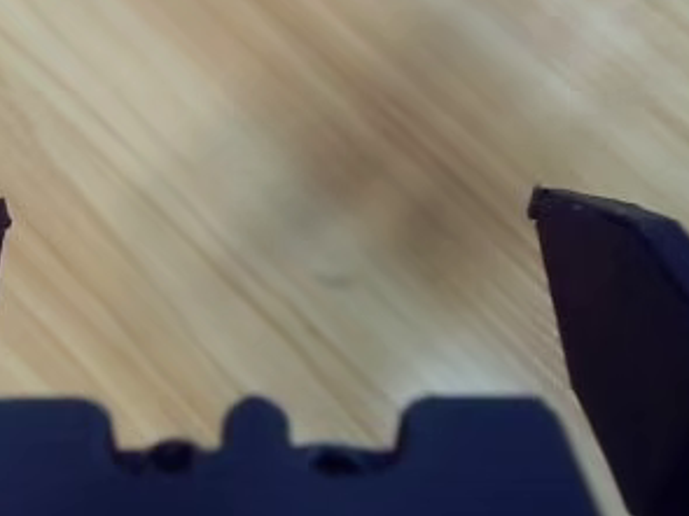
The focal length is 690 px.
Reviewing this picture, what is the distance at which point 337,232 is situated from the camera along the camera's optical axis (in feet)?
0.83

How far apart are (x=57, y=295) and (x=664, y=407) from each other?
22.2 centimetres

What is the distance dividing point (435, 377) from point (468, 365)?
0.01 metres

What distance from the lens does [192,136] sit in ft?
0.85

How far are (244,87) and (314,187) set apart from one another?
0.05m

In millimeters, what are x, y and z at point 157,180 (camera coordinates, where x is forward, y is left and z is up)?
(258, 71, 29)

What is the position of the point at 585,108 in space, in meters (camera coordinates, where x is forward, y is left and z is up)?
(0.255, -0.084, 0.053)

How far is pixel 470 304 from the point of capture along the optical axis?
0.25 metres

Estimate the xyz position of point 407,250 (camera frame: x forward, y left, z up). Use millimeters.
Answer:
(252, -22, 3)

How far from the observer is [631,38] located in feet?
0.84

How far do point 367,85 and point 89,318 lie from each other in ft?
0.45

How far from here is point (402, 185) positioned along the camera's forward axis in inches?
10.03

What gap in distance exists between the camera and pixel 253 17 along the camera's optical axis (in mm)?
263

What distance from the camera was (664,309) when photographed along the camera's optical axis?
0.09 metres

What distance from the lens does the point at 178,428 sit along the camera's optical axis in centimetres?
25.0

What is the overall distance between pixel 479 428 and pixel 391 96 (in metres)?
0.21

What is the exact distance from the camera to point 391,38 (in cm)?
26.0
